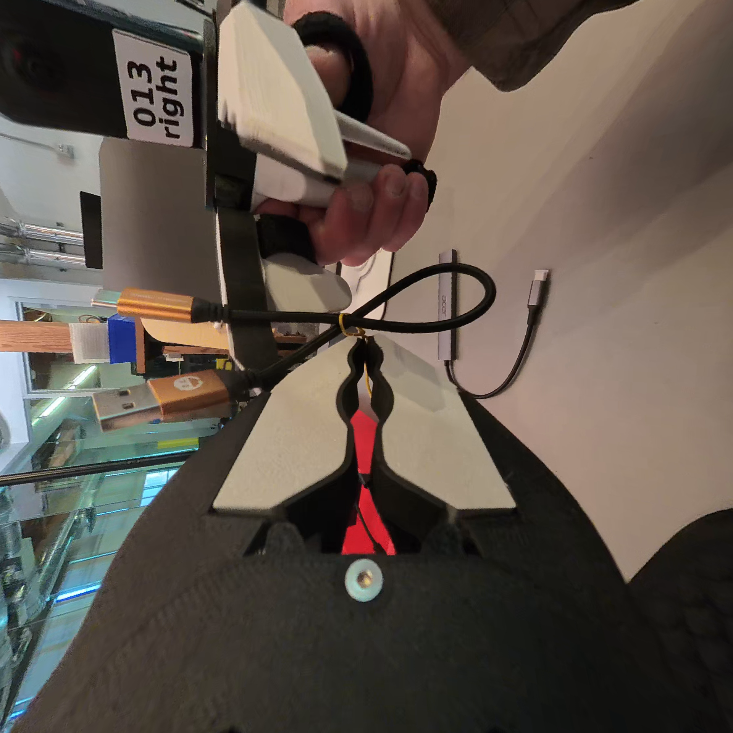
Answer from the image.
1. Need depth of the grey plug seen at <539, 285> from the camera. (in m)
0.252 m
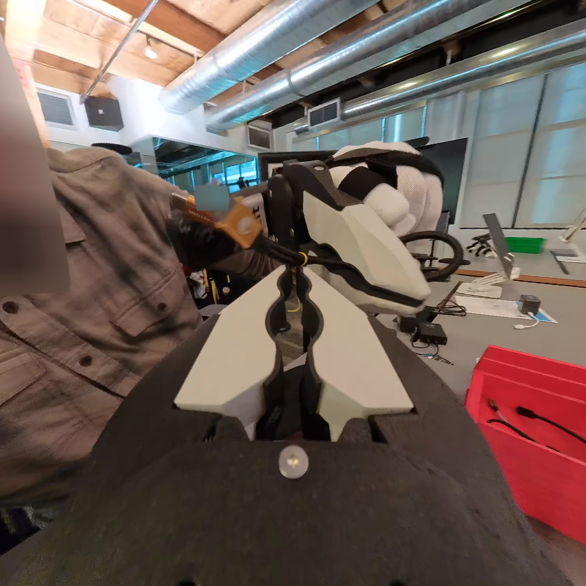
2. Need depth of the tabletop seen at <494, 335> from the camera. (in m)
0.774 m
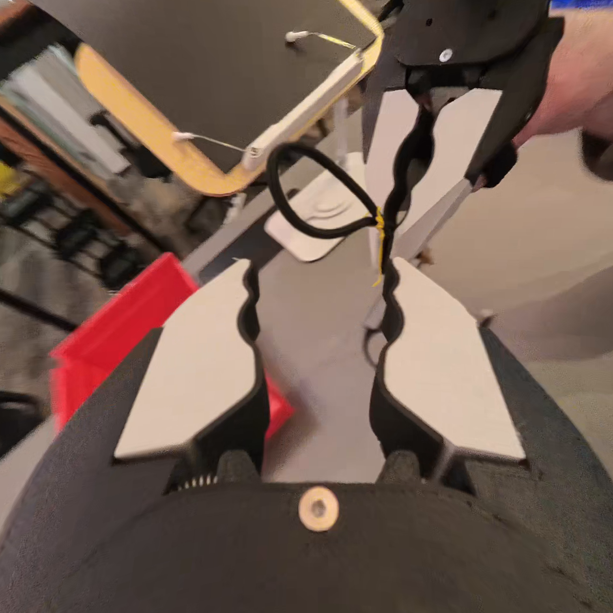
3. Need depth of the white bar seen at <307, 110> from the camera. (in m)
0.366 m
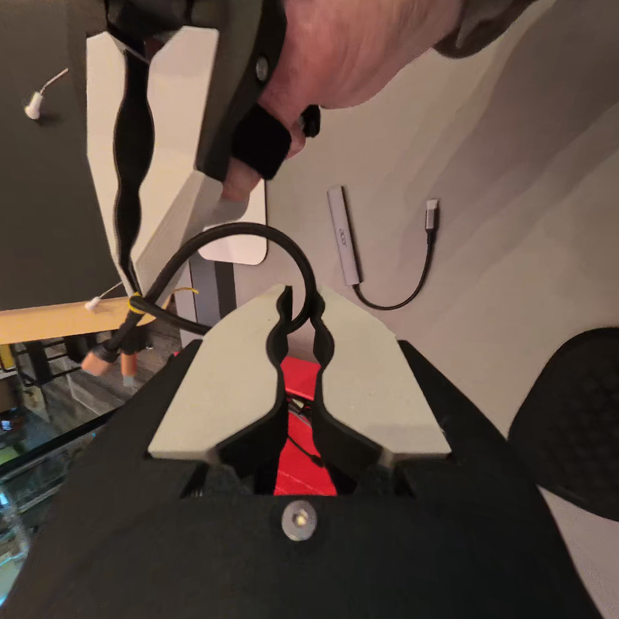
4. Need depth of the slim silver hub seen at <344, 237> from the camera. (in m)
0.374 m
